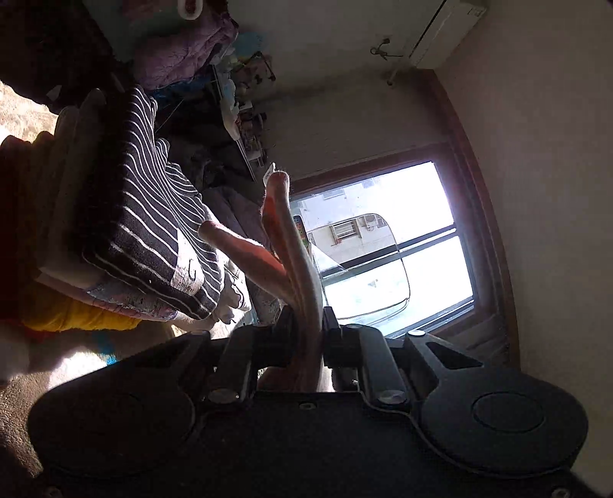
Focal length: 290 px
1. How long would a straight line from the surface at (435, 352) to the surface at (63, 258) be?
about 22.0 centimeters
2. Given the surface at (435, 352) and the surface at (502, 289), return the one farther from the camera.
the surface at (502, 289)
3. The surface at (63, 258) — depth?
about 14.2 centimeters
